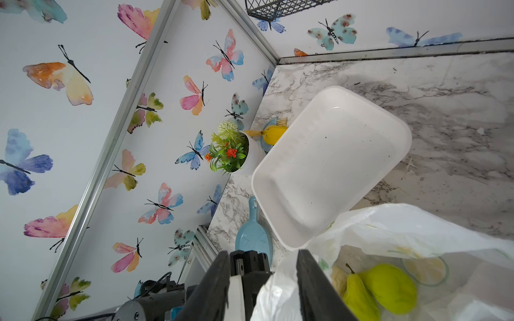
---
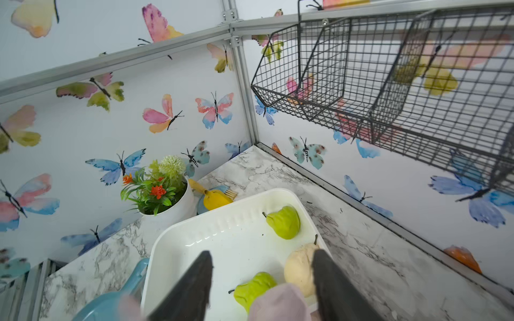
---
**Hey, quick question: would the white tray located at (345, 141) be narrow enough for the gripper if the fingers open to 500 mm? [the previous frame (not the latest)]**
Yes

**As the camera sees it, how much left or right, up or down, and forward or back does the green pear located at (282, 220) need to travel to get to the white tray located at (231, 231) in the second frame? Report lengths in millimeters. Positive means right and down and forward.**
-128, +48, +63

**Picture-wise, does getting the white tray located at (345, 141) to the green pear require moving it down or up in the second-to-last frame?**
down

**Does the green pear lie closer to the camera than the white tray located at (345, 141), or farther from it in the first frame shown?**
closer

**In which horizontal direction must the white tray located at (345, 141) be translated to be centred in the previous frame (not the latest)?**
left

